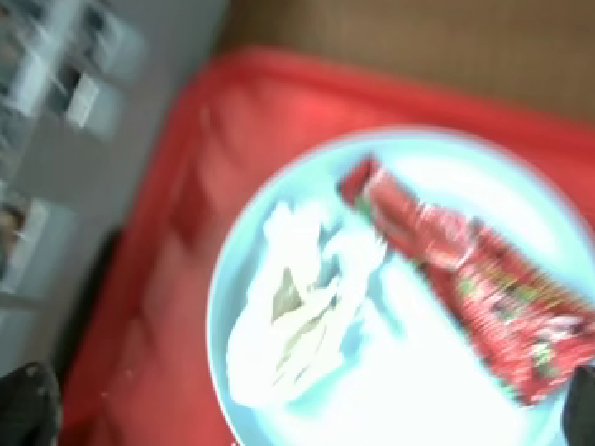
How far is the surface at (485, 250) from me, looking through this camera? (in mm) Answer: 242 millimetres
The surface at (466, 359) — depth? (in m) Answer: 0.250 metres
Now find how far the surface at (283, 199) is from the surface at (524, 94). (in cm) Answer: 13.3 centimetres
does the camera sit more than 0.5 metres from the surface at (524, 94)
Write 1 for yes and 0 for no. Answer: 0
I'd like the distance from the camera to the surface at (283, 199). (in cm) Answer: 27.0 centimetres
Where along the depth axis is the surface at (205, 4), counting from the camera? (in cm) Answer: 29.8 centimetres
